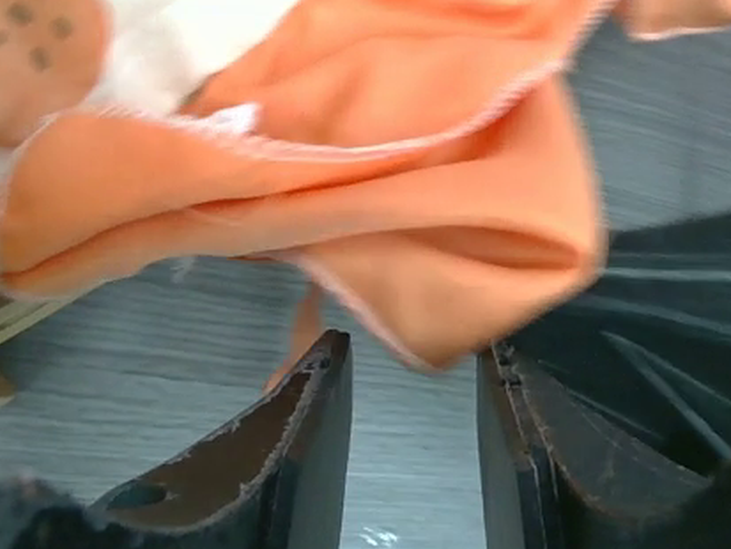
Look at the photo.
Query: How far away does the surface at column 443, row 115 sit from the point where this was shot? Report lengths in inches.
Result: around 5.6 inches
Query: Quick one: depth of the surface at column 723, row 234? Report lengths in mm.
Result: around 138 millimetres
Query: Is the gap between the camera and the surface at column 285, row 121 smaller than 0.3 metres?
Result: yep
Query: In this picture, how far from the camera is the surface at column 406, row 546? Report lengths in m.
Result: around 0.282 metres
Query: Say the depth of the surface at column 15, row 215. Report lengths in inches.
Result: around 5.1 inches
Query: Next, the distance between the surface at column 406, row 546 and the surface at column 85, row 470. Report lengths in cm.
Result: around 11.4 centimetres
